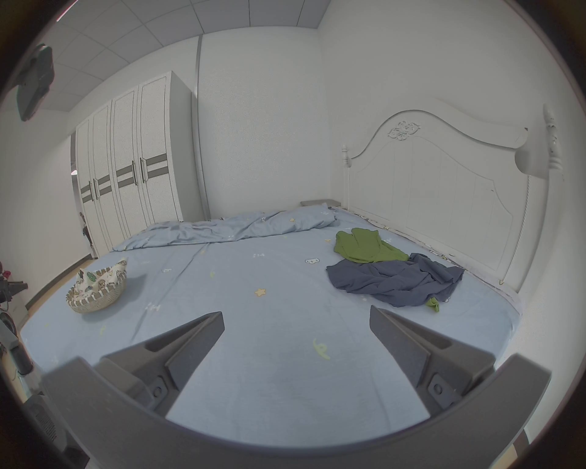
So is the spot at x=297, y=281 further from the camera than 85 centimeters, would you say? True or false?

False.

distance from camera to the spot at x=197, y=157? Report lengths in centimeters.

156 centimeters.

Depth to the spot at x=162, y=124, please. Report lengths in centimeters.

98 centimeters.

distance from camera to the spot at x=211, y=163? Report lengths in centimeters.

163 centimeters.

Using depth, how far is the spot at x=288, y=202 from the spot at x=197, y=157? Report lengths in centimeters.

123 centimeters.

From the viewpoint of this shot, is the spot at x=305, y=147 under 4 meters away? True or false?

True.

